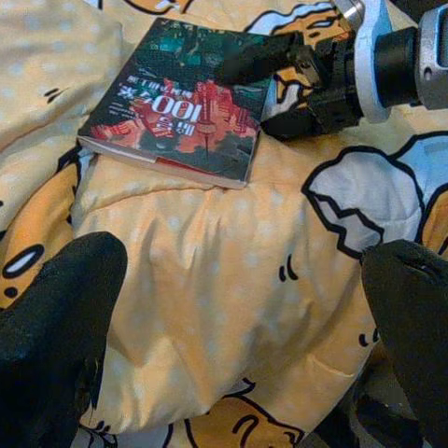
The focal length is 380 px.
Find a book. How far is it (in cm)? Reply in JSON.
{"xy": [164, 117], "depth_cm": 31.9}
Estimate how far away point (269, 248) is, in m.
0.28
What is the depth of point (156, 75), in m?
0.35
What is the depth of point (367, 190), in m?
0.30
